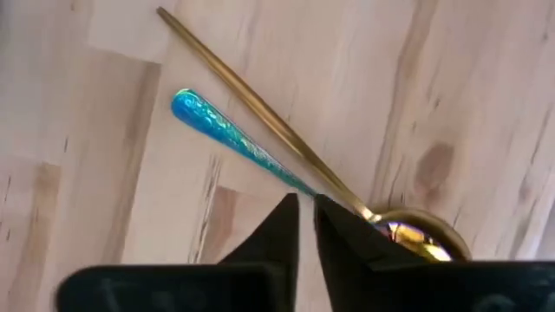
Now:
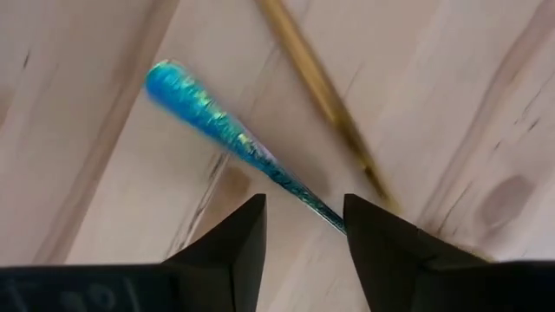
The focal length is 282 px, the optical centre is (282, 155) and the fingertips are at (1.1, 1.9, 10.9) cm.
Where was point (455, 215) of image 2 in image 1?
[399, 184]
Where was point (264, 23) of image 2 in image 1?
[219, 82]
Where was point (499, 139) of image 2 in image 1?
[414, 119]
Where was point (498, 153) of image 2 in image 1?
[417, 130]
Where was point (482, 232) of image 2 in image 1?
[424, 193]
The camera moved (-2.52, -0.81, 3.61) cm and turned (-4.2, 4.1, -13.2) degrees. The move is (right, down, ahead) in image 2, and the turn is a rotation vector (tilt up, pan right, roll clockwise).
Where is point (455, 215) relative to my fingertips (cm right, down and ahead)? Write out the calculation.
Match in image 1: (399, 184)
Lens distortion: small
With the camera's turn undone = (399, 184) rotated by (4.2, -4.1, 13.2) degrees = (368, 186)
Parallax in x = 368 - 455 = -87 px
Pixels from centre = 368 - 282 = 86 px
Depth = (focal length * move right - pixels from centre * move ahead) / parallax = (282 * (-2.52) - 86 * 3.61) / (-87) = (-710.64 - 310.46) / (-87) = -1021.1 / (-87) = 11.7 cm
Right of the camera = (x - centre x) * depth / focal length = (455 - 282) * 11.7 / 282 = 7.2 cm
Down from the camera = (y - centre y) * depth / focal length = (215 - 155) * 11.7 / 282 = 2.5 cm
From the fingertips = (right, down, depth) - fingertips = (7.2, 2.5, 11.7) - (1.1, 1.9, 10.9) = (6.1, 0.6, 0.8) cm
Would the fingertips close on that exact spot? no
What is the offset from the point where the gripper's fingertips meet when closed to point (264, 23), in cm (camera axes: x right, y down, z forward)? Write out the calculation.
Match in image 1: (219, 82)
Lens distortion: small
With the camera's turn undone = (219, 82) rotated by (4.2, -4.1, 13.2) degrees = (218, 43)
Parallax in x = 218 - 264 = -46 px
Pixels from centre = 218 - 282 = -64 px
Depth = (focal length * move right - pixels from centre * move ahead) / parallax = (282 * (-2.52) - (-64) * 3.61) / (-46) = (-710.64 - (-231.04)) / (-46) = -479.6 / (-46) = 10.4 cm
Right of the camera = (x - centre x) * depth / focal length = (264 - 282) * 10.4 / 282 = -0.7 cm
Down from the camera = (y - centre y) * depth / focal length = (23 - 155) * 10.4 / 282 = -4.9 cm
From the fingertips = (right, down, depth) - fingertips = (-0.7, -4.9, 10.4) - (1.1, 1.9, 10.9) = (-1.8, -6.8, -0.5) cm
Would the fingertips close on that exact spot? no
